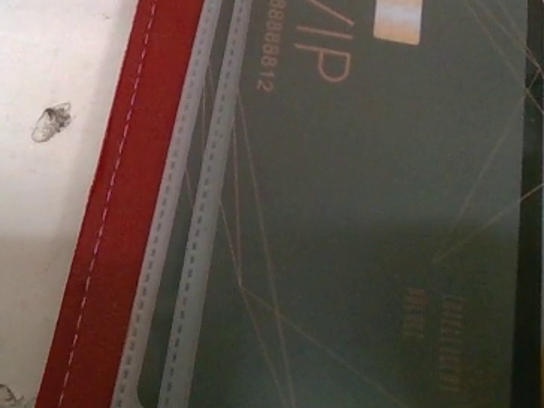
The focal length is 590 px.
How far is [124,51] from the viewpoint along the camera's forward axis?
0.360 feet

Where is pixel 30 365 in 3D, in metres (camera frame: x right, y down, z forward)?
(-0.040, 0.027, 0.098)

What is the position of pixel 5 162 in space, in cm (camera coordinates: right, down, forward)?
(-4.8, -0.7, 10.4)

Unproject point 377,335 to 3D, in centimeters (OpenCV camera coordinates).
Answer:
(1.6, 2.0, 9.4)

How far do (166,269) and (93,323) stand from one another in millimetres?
14

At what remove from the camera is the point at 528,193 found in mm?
101

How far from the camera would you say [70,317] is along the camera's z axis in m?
0.09

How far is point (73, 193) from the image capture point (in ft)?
0.34

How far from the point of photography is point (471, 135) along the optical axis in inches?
4.02

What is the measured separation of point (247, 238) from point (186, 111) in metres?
0.02

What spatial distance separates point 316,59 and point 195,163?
0.03 meters

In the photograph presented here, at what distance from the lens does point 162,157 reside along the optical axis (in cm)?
9.9

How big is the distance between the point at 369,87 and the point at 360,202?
0.02m

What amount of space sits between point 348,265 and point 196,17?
51 mm

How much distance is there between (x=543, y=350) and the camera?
0.321 ft

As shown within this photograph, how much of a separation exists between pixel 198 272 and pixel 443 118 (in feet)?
0.16

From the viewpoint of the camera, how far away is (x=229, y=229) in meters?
0.10

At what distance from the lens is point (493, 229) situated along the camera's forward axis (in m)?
0.10
